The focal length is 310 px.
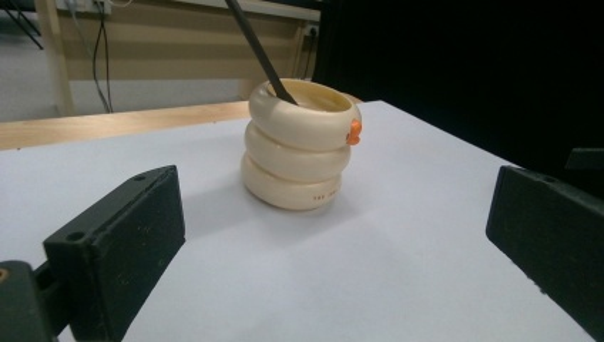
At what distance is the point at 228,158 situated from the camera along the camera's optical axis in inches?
13.69

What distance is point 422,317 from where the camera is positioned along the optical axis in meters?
0.23

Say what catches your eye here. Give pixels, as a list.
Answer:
- black utensil (258, 54)

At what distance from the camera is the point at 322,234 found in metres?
0.28

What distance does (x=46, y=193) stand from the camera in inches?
9.75

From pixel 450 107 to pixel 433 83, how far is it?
0.399 ft

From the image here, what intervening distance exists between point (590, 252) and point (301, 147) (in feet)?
0.66

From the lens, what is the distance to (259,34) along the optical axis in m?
1.67

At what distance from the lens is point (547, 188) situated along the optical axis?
76 millimetres

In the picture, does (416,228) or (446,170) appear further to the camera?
(446,170)

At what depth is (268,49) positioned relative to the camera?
1.75 m

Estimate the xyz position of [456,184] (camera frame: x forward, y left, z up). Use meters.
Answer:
(0.413, -0.208, -0.018)

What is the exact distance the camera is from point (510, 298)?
0.26 m

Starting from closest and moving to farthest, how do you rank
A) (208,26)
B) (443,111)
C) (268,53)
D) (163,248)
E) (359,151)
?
(163,248) → (359,151) → (443,111) → (208,26) → (268,53)

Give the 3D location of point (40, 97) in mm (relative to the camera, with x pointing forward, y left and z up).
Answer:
(1759, 1499, 422)

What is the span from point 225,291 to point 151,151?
0.623 feet

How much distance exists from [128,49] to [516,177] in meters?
1.56

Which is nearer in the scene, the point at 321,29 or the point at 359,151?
the point at 359,151
